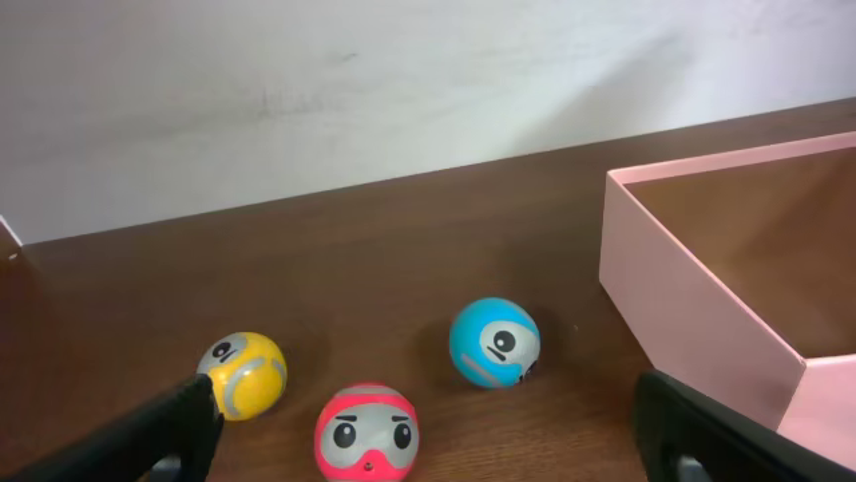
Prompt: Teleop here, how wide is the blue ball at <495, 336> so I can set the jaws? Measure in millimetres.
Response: around 56 millimetres

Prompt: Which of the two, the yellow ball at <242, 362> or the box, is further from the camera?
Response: the box

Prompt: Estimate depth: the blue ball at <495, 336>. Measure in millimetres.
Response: around 263 millimetres

